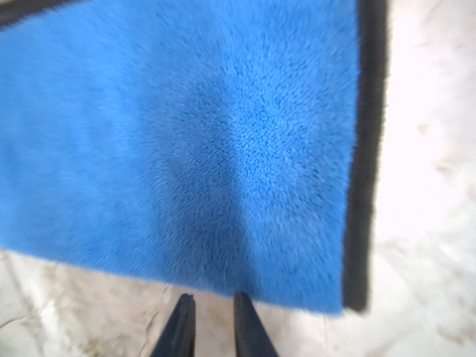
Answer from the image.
> is the once-folded dishcloth @ (179, 136) more right than the gripper fingers
No
> In gripper-forward terms, how far away is the once-folded dishcloth @ (179, 136) from the tips? Tell me briefly.
That'd be 4.5 centimeters.
